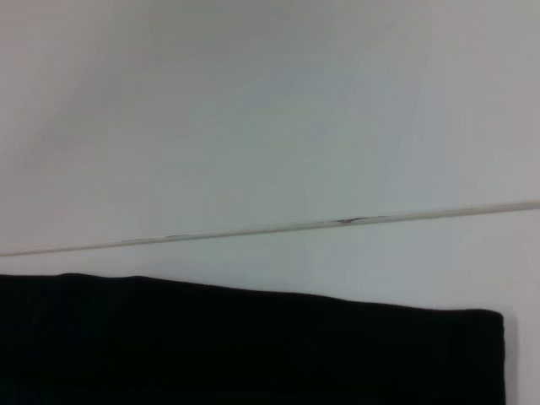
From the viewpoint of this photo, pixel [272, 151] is 0.37 m away.
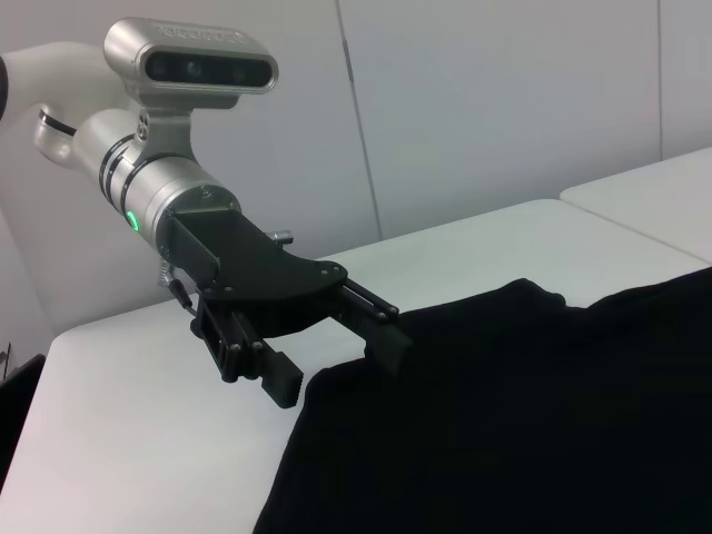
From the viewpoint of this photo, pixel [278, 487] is 0.43 m away.
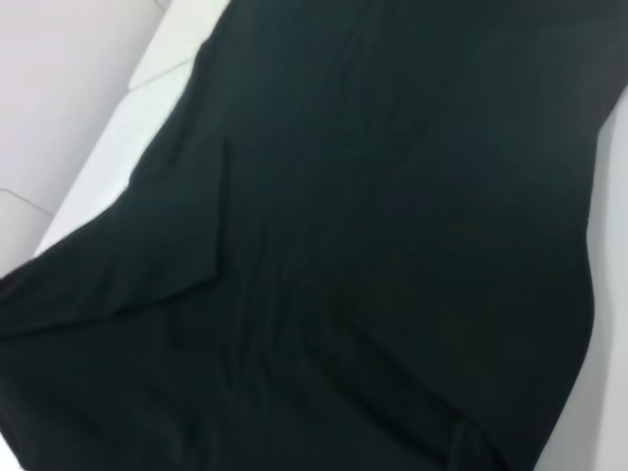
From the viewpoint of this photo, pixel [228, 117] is 0.57 m away.
